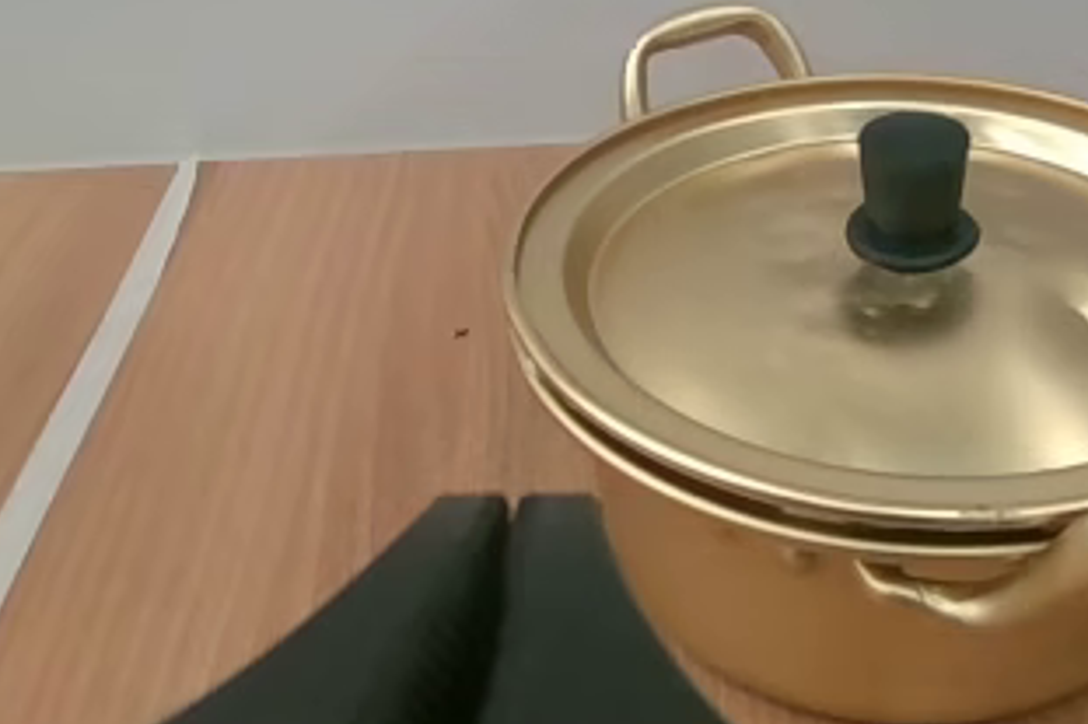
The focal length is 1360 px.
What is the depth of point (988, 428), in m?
0.241
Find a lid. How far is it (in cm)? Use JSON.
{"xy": [897, 302], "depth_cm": 26.8}
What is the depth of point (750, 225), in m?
0.302
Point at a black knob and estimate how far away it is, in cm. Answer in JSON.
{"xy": [911, 225], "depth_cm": 27.6}
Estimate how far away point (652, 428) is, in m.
0.244
